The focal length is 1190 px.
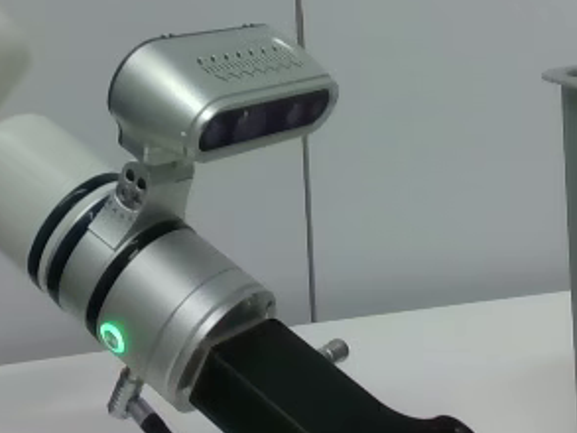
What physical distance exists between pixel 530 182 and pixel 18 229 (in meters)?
0.488

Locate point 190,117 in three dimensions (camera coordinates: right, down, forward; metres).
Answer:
(-0.036, -0.037, 0.438)

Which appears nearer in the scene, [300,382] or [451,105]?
[300,382]

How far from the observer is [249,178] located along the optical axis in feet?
2.740

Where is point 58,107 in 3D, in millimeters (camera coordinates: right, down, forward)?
(-154, -73, 789)

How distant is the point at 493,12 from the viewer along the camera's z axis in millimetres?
854

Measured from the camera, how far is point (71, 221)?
1.610 ft

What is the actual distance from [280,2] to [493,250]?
9.67 inches

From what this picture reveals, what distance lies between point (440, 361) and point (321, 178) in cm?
17.5

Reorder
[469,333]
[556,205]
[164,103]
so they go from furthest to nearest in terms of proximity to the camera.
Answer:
[556,205] → [469,333] → [164,103]

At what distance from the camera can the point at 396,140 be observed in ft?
2.814

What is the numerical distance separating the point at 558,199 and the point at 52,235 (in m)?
0.502

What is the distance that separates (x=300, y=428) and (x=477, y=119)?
1.563 feet

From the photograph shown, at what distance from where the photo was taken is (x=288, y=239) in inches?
33.53

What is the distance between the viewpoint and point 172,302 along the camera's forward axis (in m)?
0.466

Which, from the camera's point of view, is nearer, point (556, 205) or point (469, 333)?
point (469, 333)

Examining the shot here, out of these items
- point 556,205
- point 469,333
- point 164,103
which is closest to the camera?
point 164,103

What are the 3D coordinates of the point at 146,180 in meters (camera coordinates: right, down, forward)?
(-0.056, -0.014, 0.469)

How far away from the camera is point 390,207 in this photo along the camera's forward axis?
0.867 m

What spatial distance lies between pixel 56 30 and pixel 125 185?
0.328 metres

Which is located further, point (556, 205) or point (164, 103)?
point (556, 205)

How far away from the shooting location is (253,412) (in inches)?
17.63

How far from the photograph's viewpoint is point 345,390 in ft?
1.484
